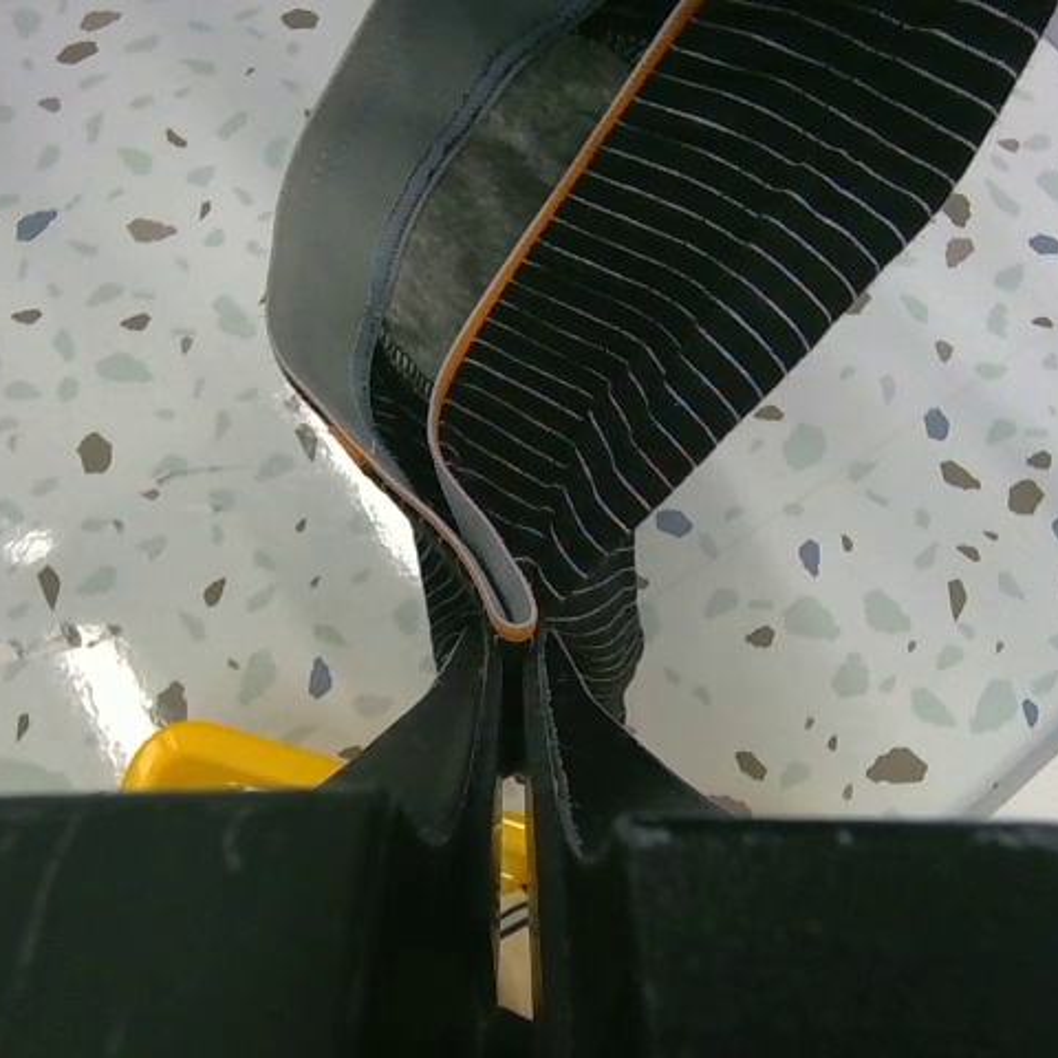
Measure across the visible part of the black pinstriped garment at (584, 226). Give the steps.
Real size ≈ 6.7 cm
Opposite edges: (430, 130), (796, 360)
Size in pixels = √((796 - 430)² + (360 - 130)²) = 432 px
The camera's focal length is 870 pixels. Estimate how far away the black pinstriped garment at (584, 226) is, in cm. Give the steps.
Distance from the camera = focal length · real size / size in pixels = 870 · 6.7 / 432 = 13.5 cm
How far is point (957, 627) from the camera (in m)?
0.365
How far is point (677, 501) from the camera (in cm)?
37.5
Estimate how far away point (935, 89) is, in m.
0.122
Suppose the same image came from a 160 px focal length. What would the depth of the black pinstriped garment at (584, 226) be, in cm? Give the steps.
Distance from the camera = focal length · real size / size in pixels = 160 · 6.7 / 432 = 2.5 cm
